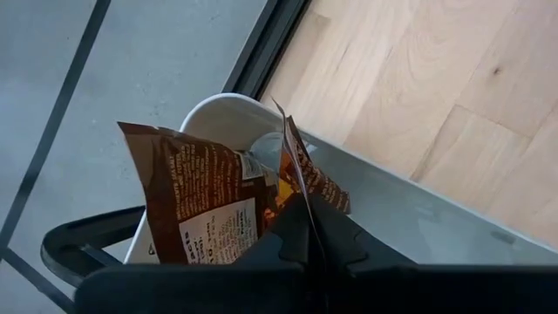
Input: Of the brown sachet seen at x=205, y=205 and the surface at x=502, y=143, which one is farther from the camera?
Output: The surface at x=502, y=143 is the more distant one.
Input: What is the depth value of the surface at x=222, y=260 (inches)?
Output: 5.0 inches or so.
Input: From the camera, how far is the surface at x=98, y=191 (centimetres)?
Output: 124.4 centimetres, roughly.
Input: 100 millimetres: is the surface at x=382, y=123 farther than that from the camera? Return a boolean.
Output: True
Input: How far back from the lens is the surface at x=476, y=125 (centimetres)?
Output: 16.9 centimetres from the camera.
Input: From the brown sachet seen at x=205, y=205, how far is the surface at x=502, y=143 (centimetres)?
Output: approx 17.3 centimetres
